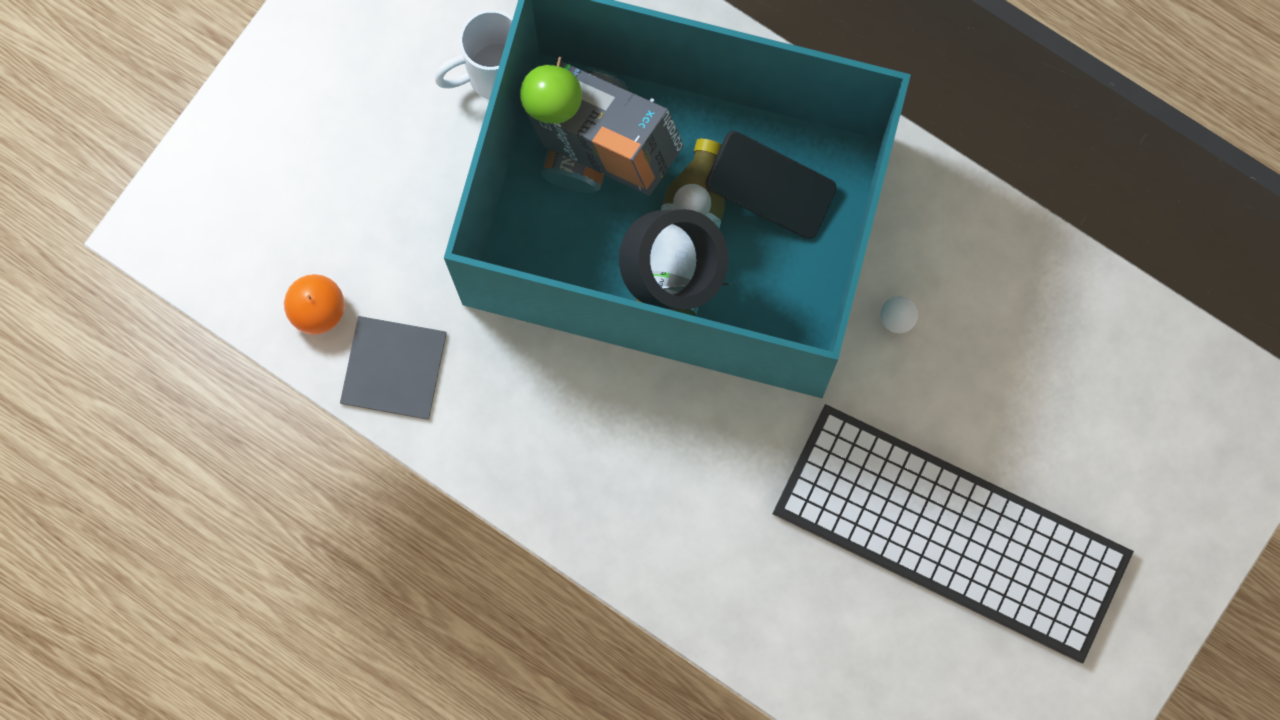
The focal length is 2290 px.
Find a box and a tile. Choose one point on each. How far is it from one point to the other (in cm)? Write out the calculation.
Box: at (615, 134), depth ~ 231.7 cm
Tile: at (393, 367), depth ~ 244.6 cm
Offset across the image ~ 33.6 cm
Depth offset = 244.6 - 231.7 = 12.9 cm
Straight-line distance = sqrt(offset across the image**2 + depth offset**2) = sqrt(33.6**2 + 12.9**2) = 36.0 cm
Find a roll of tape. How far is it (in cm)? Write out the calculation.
Location: (705, 259)
Edges: (619, 259), (727, 259)
Size in pixels = 727 - 619 = 108 px
Actual size ~ 11.1 cm
Depth = focal length * actual size / size in pixels = 2290 * 11.1 / 108 = 235.4 cm
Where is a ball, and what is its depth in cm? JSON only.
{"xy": [899, 314], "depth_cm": 241.9}
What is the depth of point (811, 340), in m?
2.452
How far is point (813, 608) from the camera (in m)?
2.401
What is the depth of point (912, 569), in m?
2.390
